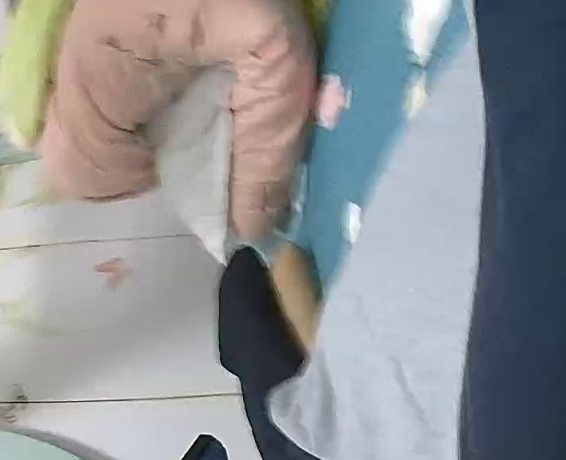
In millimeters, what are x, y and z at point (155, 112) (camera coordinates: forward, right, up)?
(708, -195, 178)

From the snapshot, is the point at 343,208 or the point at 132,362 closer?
the point at 343,208

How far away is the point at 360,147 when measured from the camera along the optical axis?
0.386m

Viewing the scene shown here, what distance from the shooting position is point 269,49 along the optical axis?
1.735ft

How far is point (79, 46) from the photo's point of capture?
22.94 inches

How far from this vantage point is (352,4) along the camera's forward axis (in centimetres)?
40.3

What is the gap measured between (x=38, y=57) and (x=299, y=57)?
424mm

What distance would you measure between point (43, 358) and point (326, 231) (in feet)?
2.712

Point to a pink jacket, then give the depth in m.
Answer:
(178, 61), 0.570 m

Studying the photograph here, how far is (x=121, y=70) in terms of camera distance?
588 millimetres

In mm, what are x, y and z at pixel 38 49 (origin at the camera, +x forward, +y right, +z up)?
(664, -392, 289)

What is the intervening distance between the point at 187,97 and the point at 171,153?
0.112 metres

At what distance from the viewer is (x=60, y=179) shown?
0.812 m

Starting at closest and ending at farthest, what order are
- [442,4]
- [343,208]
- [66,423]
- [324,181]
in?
[442,4] → [343,208] → [324,181] → [66,423]

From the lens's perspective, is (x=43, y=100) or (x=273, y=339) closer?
(x=273, y=339)

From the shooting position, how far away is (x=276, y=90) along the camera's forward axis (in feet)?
1.872

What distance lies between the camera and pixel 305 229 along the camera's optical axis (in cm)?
68.9

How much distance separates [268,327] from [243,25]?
0.356 metres
